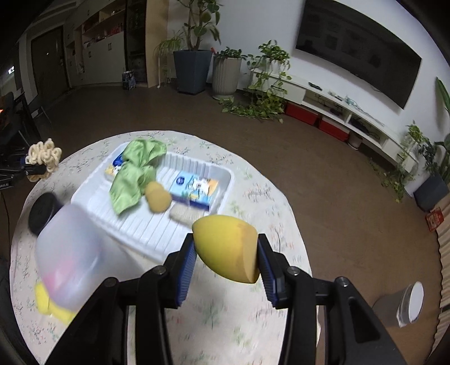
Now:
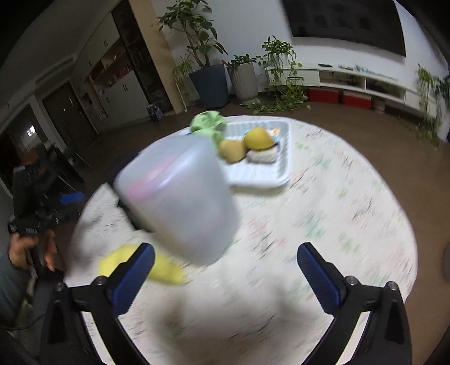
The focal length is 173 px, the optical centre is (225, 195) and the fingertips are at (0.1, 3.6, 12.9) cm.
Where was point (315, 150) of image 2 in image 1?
[251, 217]
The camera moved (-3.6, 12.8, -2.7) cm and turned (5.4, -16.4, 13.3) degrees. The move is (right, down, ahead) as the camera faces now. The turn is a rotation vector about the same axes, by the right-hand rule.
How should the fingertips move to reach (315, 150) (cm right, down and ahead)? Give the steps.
Match in image 1: (251, 217)
Lens distortion: too large to triangulate
Depth ≈ 28.0 cm
Right of the camera ≈ 16.5 cm
Down from the camera ≈ -8.3 cm
Offset = (right, down, depth) - fingertips = (16.5, -8.3, 28.0) - (0.1, 3.6, 12.9) = (16.4, -11.9, 15.1) cm
Would the fingertips close on that exact spot? no
